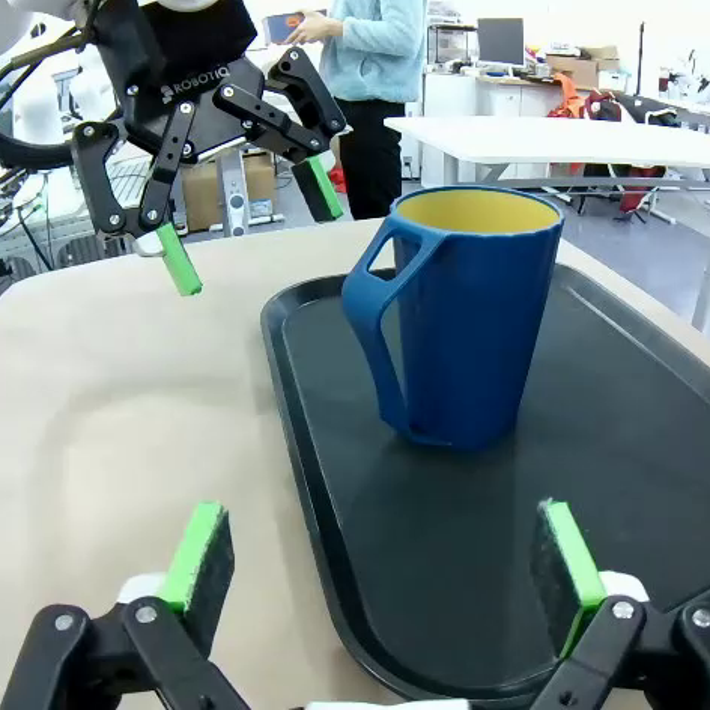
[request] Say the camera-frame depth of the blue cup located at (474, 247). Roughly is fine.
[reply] 0.21 m.
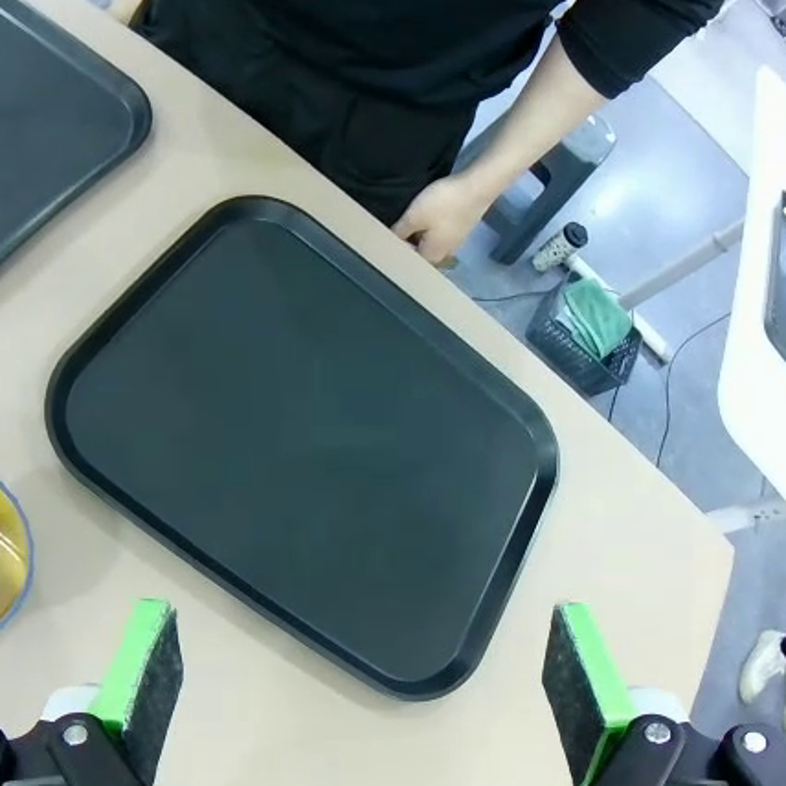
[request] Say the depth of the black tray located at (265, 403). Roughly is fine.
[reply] 0.45 m.
